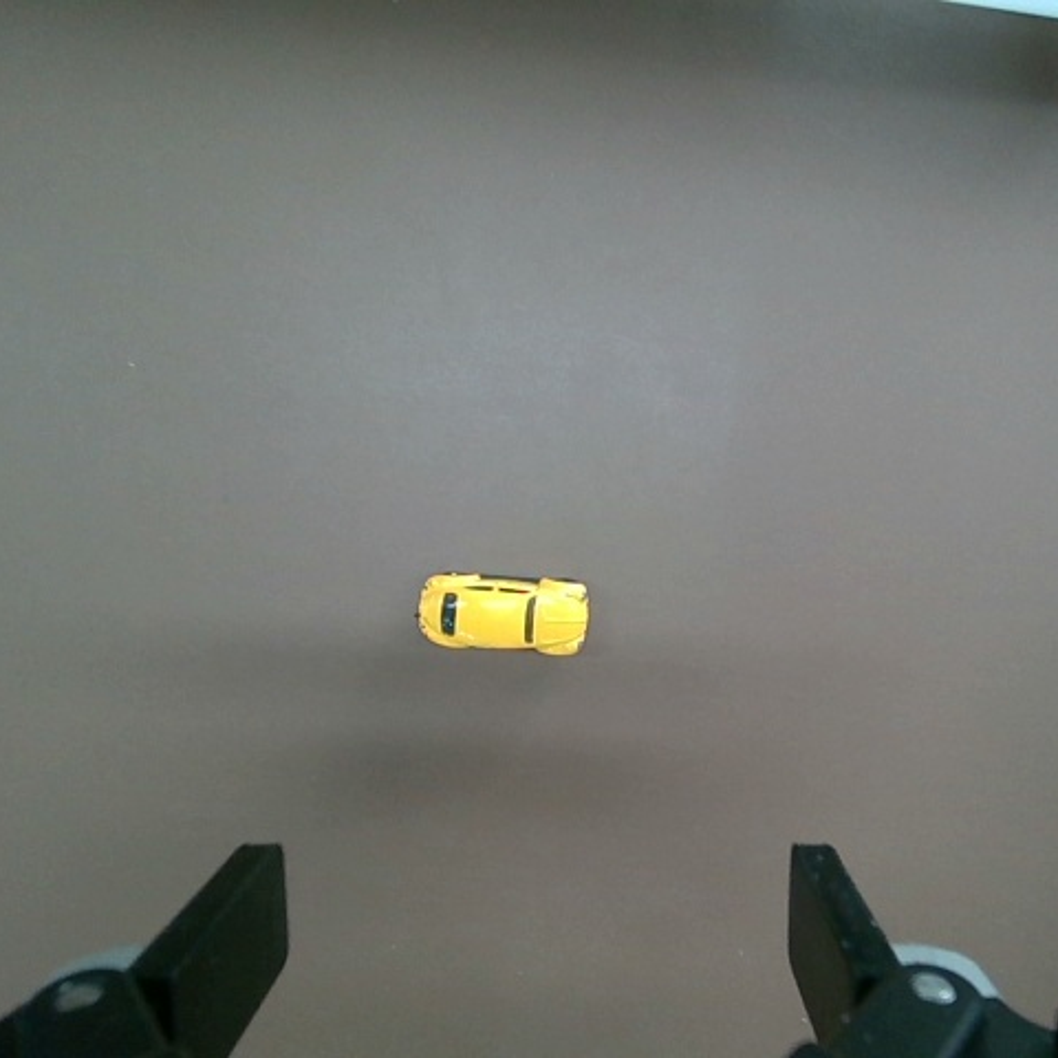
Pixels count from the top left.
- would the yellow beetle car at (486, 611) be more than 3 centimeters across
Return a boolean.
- true
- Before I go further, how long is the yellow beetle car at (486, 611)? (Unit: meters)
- about 0.106 meters
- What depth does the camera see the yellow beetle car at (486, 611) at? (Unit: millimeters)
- about 527 millimeters
